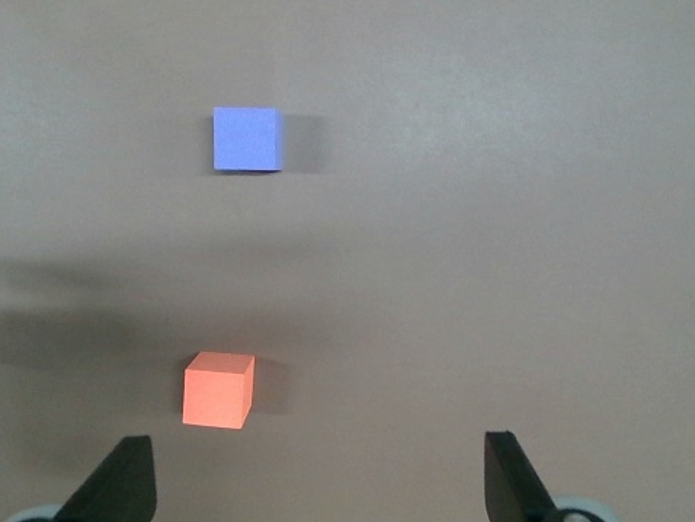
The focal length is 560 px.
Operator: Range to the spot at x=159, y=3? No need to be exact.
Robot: 0.57 metres
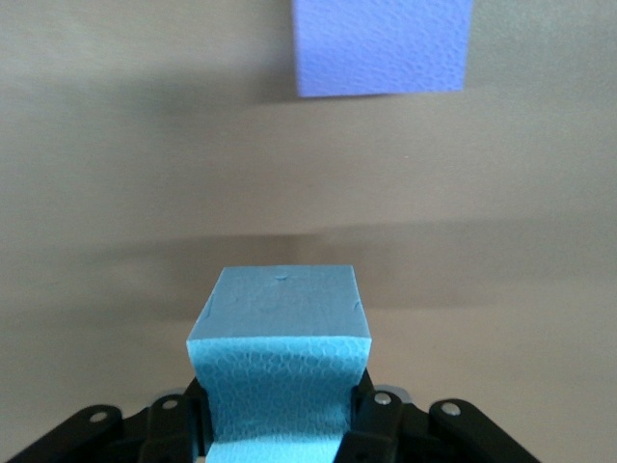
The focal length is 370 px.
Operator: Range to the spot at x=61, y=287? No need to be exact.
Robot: 0.25 metres
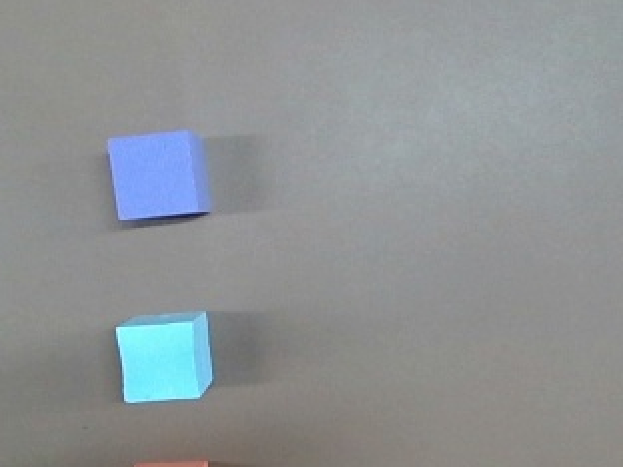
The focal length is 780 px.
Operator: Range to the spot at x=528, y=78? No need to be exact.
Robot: 0.62 metres
